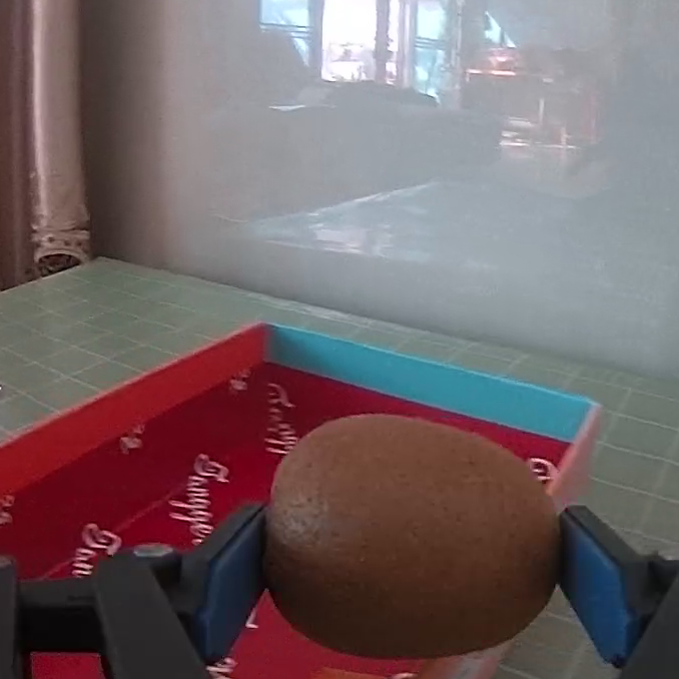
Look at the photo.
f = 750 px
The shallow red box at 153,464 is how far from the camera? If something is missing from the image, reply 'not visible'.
roughly 0.295 m
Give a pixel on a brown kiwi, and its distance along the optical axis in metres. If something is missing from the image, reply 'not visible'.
413,534, 0.108 m
